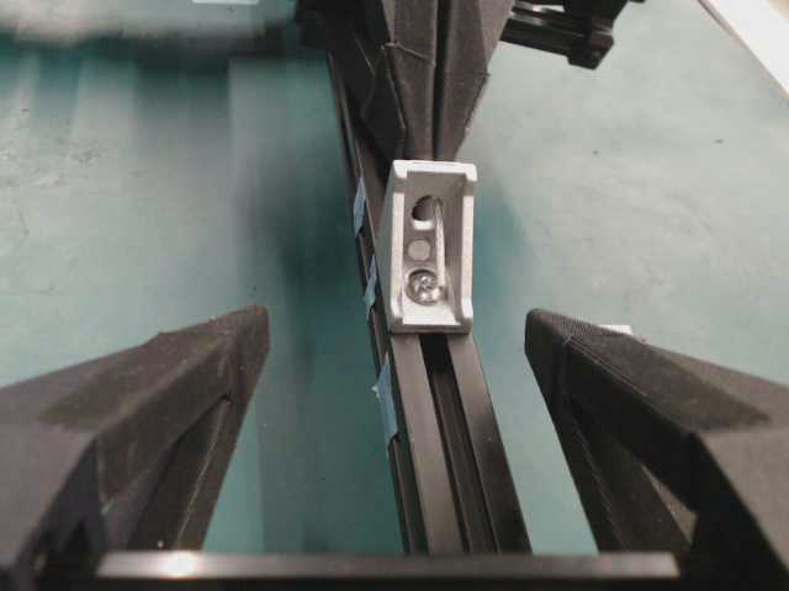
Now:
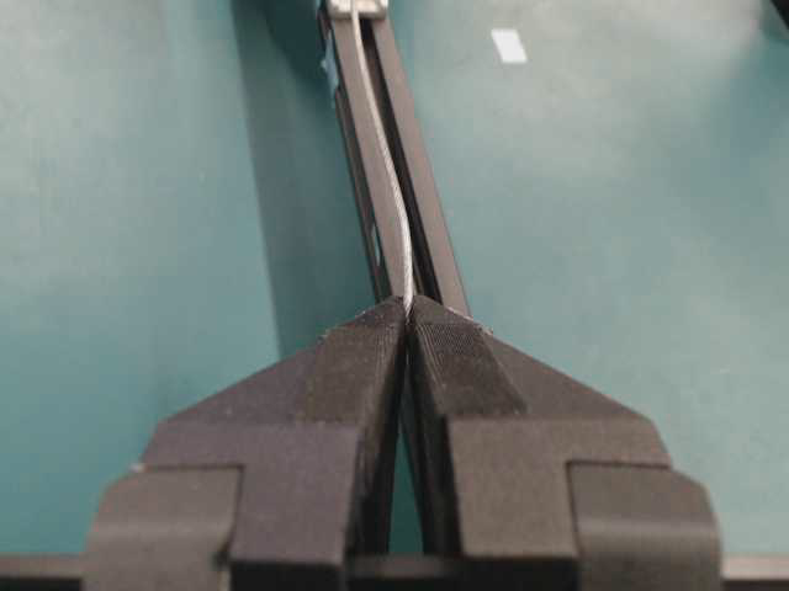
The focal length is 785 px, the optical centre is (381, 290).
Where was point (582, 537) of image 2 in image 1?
on the gripper
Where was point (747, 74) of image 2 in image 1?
out of view
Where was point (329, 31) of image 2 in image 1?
[387, 352]
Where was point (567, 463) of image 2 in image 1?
on the gripper
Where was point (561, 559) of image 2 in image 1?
on the gripper
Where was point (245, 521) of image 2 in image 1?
on the gripper
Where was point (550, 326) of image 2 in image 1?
out of view
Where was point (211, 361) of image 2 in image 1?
out of view
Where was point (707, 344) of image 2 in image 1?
out of view
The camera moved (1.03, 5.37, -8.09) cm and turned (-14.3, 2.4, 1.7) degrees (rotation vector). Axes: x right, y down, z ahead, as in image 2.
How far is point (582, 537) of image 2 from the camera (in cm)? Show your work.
Same point in image 1: it moves with the camera, so can't triangulate
Depth by eye: about 7.1 cm
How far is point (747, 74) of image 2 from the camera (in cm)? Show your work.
Same point in image 1: out of view, so can't triangulate
Depth by eye: about 32.1 cm
